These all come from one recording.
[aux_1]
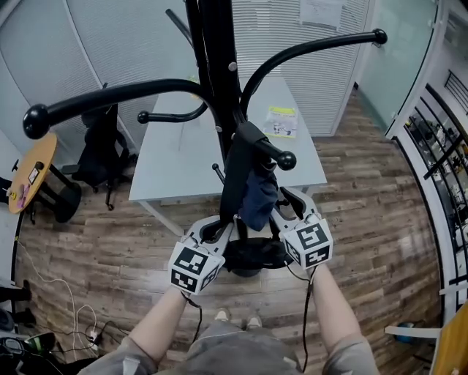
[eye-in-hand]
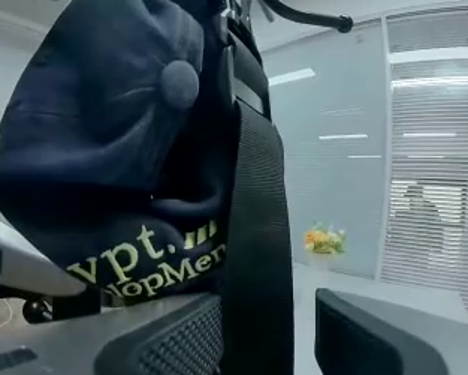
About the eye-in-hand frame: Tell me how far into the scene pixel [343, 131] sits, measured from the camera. 1206 millimetres
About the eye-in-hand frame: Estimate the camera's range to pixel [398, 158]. 979 millimetres
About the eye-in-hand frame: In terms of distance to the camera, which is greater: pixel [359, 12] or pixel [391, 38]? pixel [359, 12]
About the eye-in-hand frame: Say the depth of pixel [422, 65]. 878 millimetres
